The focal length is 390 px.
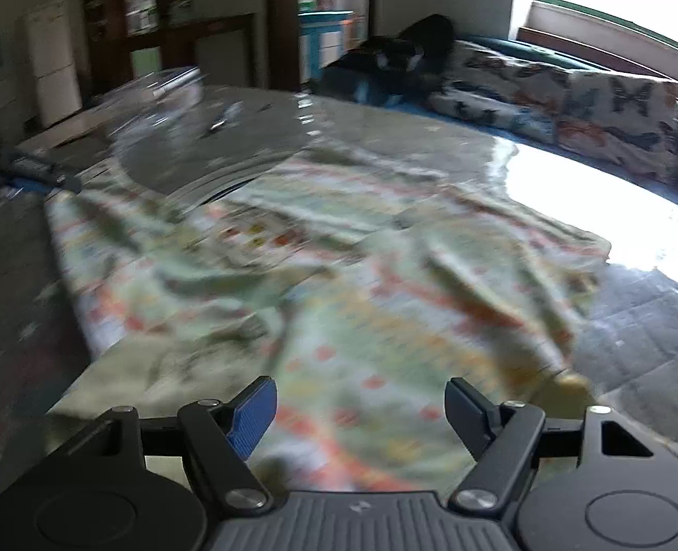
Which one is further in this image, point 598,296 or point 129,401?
point 598,296

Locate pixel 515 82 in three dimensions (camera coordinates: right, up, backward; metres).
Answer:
(0.783, 0.884, -1.483)

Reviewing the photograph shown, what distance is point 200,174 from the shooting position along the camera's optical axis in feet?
1.355

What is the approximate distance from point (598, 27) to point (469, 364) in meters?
2.574

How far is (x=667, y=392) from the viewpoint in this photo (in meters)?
0.184

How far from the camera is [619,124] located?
4.230 ft

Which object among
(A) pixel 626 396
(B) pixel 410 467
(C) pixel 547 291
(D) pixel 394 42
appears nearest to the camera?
(B) pixel 410 467

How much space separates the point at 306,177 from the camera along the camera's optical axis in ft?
1.310

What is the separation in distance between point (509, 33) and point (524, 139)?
2.300 feet

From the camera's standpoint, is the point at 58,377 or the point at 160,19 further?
the point at 160,19

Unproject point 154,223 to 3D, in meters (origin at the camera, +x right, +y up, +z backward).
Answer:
(-0.175, 0.050, -0.342)

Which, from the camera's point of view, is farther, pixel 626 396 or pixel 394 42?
pixel 394 42

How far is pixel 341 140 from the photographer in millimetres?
480

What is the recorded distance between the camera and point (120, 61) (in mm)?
3358

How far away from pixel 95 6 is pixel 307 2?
2.544m

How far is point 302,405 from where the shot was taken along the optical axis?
0.190 m

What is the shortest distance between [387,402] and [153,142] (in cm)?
51.3

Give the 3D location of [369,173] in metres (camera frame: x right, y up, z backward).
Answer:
(0.031, 0.107, -0.401)

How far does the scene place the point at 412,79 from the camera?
4.719 ft

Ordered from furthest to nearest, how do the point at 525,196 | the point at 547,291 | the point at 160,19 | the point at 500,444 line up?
the point at 160,19 → the point at 525,196 → the point at 547,291 → the point at 500,444

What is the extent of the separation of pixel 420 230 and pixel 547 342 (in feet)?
0.475

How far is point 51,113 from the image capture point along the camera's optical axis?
3.170 meters

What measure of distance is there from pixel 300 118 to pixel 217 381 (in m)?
0.461
